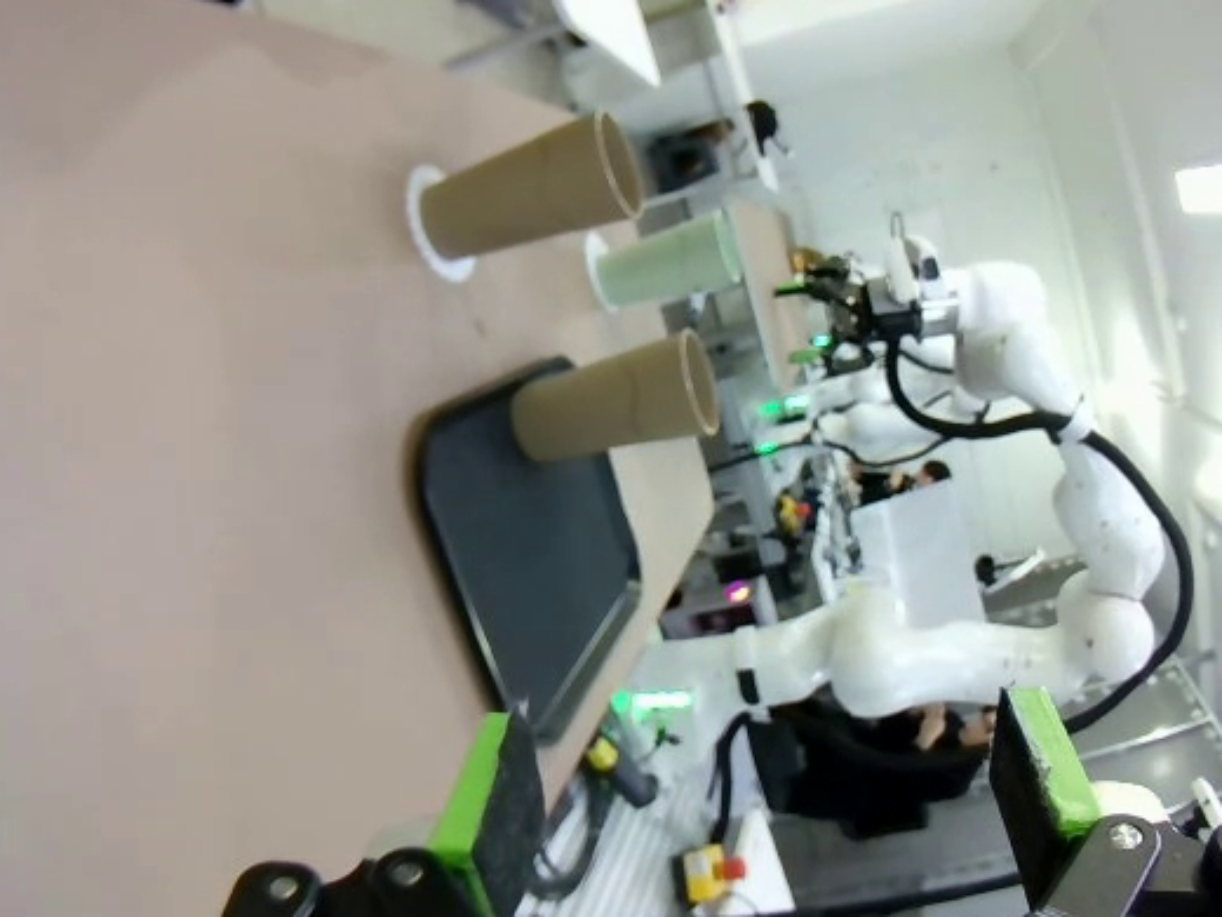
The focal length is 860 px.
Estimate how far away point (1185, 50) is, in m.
2.691
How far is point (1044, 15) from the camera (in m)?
3.993
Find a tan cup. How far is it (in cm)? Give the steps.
Location: (642, 393)
Opposite edges: (516, 428), (712, 379)
Apparent span = √((712 - 516)² + (428 - 379)²) = 202 px
Physical span ≈ 17.0 cm
Distance from the camera = focal length · physical span / apparent span = 860 · 17.0 / 202 = 72.4 cm
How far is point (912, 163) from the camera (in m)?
5.083
